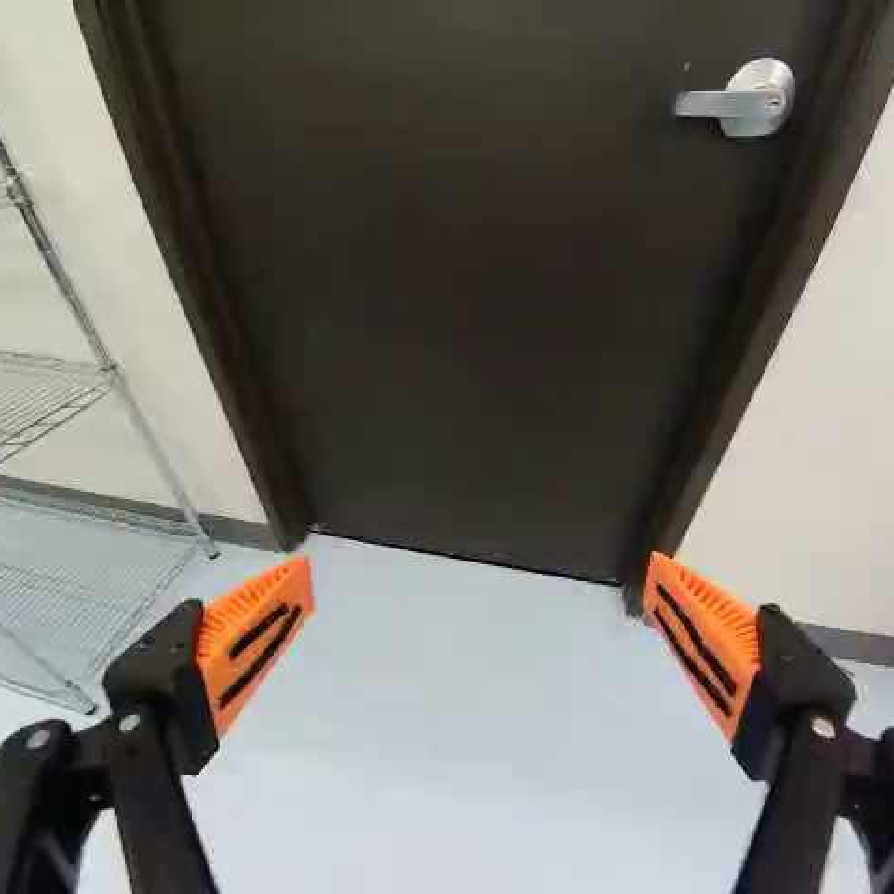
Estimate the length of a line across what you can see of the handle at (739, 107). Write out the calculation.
True size: about 7.2 cm
Endpoints: (728, 83), (753, 137)
Size in pixels = sqrt((753 - 728)^2 + (137 - 83)^2) = 60 px
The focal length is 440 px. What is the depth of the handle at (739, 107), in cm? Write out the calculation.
Distance = focal length * true size / size in pixels = 440 * 7.2 / 60 = 52.8 cm
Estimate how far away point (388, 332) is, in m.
0.865
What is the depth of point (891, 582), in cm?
93.8
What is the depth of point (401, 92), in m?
0.621
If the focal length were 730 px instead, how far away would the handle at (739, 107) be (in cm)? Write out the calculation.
Distance = focal length * true size / size in pixels = 730 * 7.2 / 60 = 87.6 cm
